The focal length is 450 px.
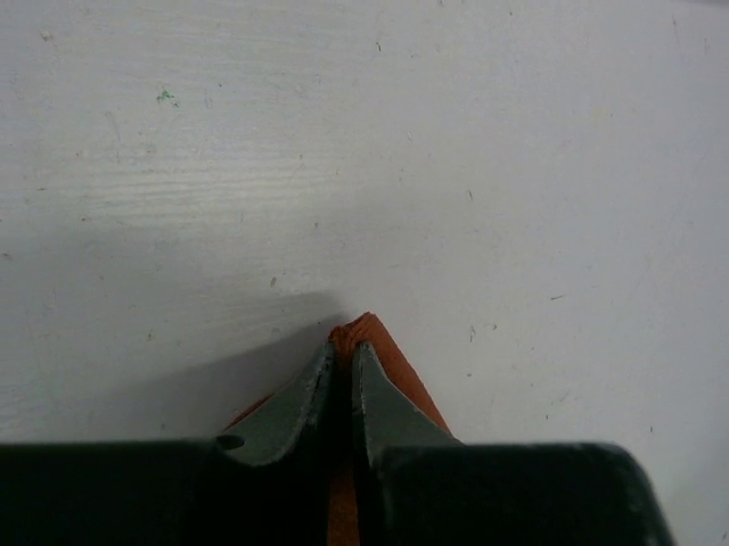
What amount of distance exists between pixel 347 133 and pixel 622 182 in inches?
7.35

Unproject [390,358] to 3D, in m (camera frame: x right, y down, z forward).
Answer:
(0.007, 0.034, 0.183)

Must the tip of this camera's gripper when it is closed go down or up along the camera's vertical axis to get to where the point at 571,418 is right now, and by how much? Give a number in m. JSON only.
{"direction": "down", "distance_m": 0.058}

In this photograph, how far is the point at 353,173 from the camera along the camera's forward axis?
0.18 metres

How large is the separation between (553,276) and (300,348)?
0.15 m

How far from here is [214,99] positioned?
0.15 meters

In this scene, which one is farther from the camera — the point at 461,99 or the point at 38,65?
the point at 461,99

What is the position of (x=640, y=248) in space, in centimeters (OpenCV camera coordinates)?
(17.2, -1.8, 28.2)

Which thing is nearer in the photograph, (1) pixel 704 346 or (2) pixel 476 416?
(2) pixel 476 416

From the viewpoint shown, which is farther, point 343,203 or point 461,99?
point 461,99

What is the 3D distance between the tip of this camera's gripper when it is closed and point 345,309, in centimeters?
3.2

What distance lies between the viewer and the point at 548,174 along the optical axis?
23.4cm

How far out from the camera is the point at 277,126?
16.0cm

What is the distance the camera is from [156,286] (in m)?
0.14

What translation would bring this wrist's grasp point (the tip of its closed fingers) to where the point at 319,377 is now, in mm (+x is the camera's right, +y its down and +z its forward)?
(-5, 0, -38)

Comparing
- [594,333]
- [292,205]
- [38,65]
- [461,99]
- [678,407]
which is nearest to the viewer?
[38,65]

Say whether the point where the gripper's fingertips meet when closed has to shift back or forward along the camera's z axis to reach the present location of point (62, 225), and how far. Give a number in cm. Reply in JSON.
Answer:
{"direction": "back", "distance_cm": 1.9}

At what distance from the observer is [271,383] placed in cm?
16.4

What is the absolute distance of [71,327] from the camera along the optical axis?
0.13 metres

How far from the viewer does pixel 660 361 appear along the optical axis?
30.1cm

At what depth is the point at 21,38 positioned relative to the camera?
12.3 centimetres

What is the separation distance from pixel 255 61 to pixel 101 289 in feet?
0.30

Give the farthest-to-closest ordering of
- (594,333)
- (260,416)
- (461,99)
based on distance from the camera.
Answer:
(594,333) > (461,99) > (260,416)

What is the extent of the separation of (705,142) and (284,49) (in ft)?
1.03

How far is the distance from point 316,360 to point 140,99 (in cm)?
9.8

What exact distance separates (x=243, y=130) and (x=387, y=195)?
62 mm

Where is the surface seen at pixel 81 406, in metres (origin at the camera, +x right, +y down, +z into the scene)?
(-0.089, 0.040, 0.135)
